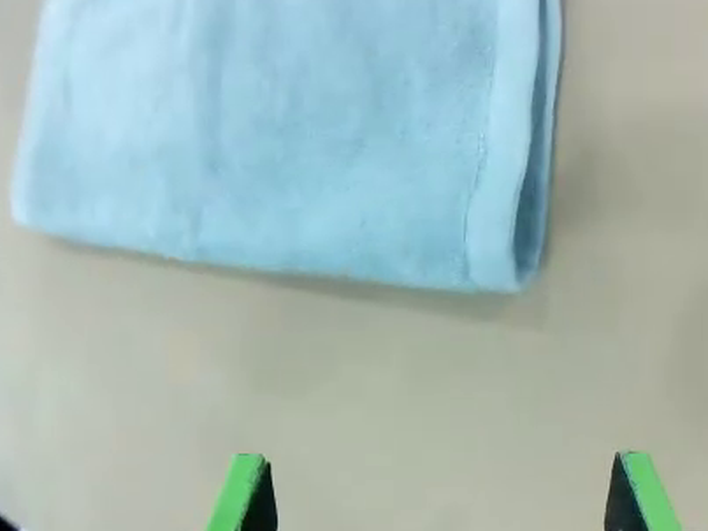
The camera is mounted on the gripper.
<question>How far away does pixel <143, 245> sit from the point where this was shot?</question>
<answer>37.2 cm</answer>
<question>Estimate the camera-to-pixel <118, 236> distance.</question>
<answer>38.3 cm</answer>
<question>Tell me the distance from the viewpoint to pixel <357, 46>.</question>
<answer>28.6 cm</answer>
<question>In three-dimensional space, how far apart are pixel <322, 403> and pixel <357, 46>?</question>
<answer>17.6 cm</answer>
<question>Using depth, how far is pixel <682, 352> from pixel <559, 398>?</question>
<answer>5.6 cm</answer>
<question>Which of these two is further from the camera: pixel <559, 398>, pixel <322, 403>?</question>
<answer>Pixel <322, 403></answer>
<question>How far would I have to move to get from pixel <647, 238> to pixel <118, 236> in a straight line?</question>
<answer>30.4 cm</answer>
